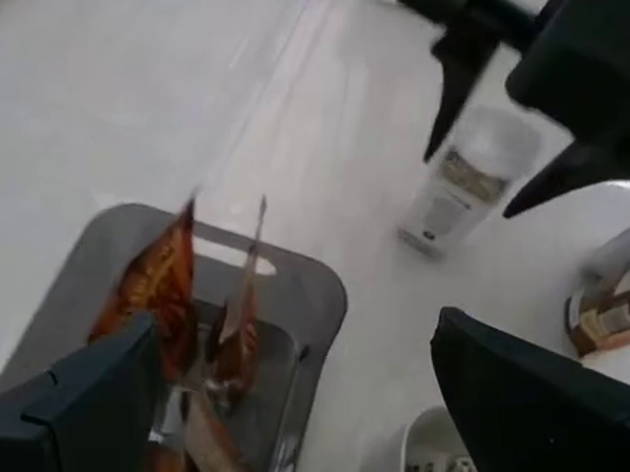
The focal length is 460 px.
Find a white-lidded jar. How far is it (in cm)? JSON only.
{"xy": [489, 155], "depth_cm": 27.0}
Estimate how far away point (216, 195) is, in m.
0.36
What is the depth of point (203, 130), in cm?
38.7
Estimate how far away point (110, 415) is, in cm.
7.5
